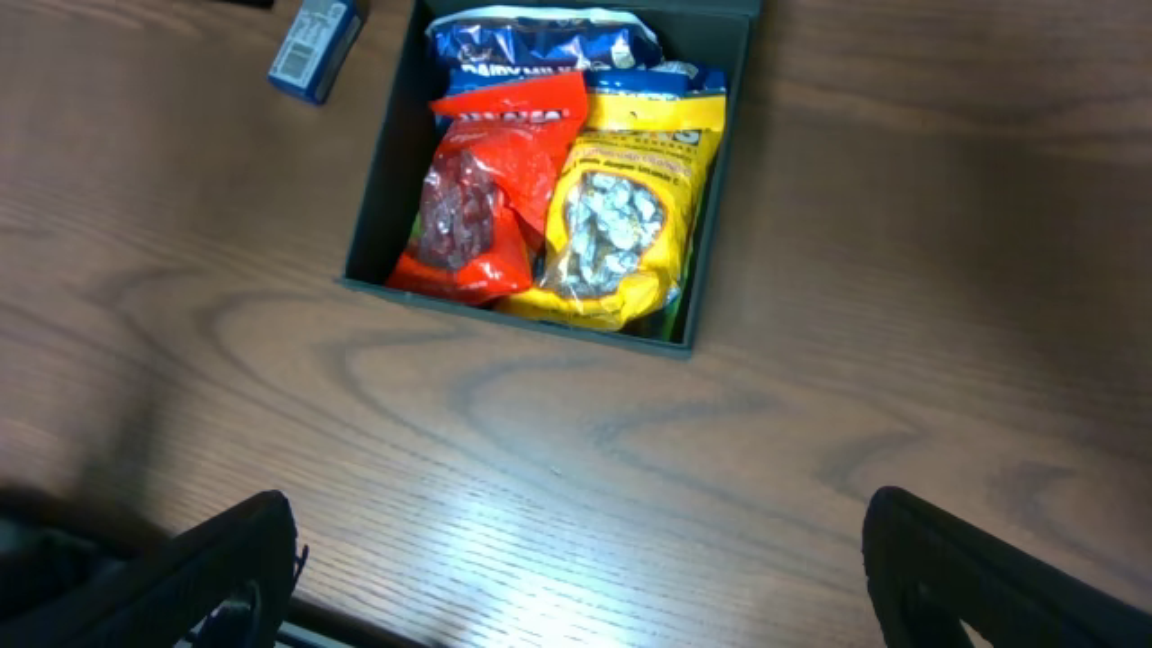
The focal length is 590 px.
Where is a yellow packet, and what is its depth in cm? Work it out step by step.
Position in the image: (634, 177)
Opposite edges: (579, 324), (646, 98)
Span in pixels = sqrt((646 - 579)^2 + (324 - 98)^2) = 236 px
True span: about 13.9 cm
Depth = focal length * true span / span in pixels = 590 * 13.9 / 236 = 34.8 cm
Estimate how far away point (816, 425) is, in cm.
34.7
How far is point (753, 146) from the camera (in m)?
0.375
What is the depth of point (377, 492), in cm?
39.0
